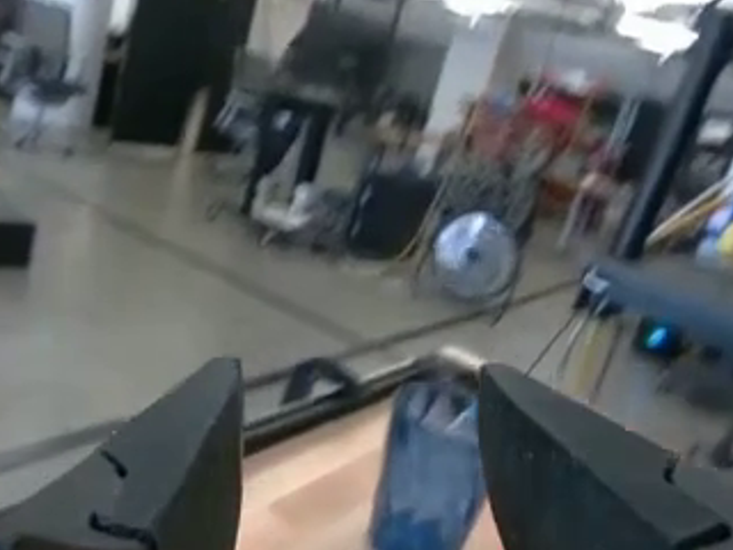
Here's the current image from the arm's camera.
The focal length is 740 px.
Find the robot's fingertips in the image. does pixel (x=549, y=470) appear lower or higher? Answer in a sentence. In the image, pixel (x=549, y=470) appears lower than the robot's fingertips.
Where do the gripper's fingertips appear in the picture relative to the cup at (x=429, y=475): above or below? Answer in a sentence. The gripper's fingertips appear above the cup at (x=429, y=475) in the picture.
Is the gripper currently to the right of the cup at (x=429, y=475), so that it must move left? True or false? False
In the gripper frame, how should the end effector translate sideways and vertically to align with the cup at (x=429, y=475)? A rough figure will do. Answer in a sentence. In the gripper frame, pointing the fingers straight at the cup at (x=429, y=475) calls for a shift of 0.07 m right and 0.22 m down.
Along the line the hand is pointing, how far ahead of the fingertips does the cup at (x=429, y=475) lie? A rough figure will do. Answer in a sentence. Along the tool axis, the cup at (x=429, y=475) sits beyond the tool tip by 0.29 m.
